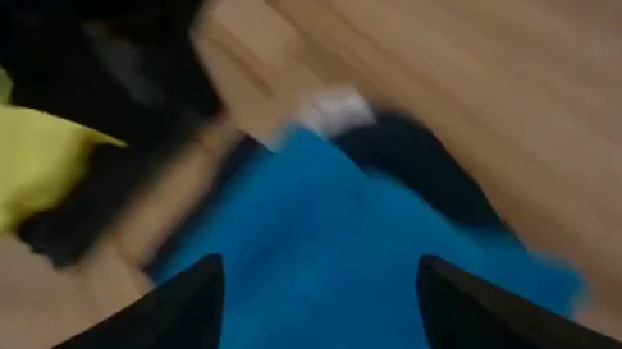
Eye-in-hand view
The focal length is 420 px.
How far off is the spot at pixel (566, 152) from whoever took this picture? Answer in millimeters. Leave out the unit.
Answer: 273
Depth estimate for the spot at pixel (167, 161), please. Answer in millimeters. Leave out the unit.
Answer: 407
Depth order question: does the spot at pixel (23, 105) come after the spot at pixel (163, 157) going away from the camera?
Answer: Nope.
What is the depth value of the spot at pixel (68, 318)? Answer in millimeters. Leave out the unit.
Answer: 401
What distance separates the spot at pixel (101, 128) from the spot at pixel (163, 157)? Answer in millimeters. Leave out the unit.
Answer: 202
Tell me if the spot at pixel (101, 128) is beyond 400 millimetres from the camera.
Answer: Nope.
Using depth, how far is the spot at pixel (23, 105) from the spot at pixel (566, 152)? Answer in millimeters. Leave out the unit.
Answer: 312
